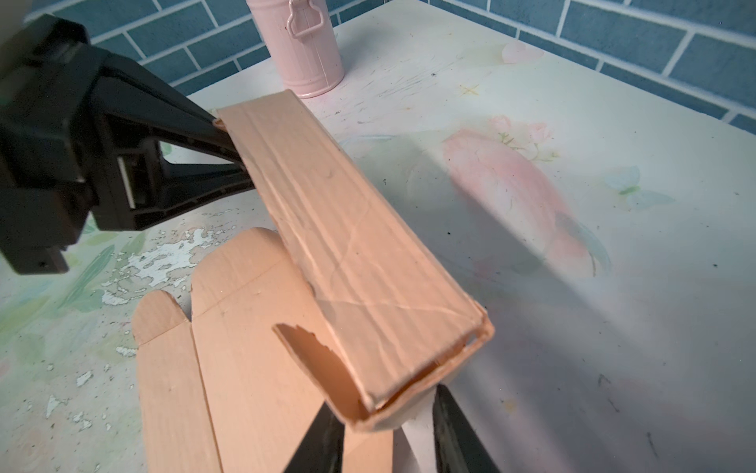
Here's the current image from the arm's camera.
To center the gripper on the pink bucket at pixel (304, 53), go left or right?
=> left
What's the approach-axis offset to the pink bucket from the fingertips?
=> 343 millimetres
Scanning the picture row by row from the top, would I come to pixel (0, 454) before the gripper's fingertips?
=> no
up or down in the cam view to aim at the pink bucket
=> up
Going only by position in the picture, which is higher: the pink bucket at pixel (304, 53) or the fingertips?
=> the pink bucket at pixel (304, 53)
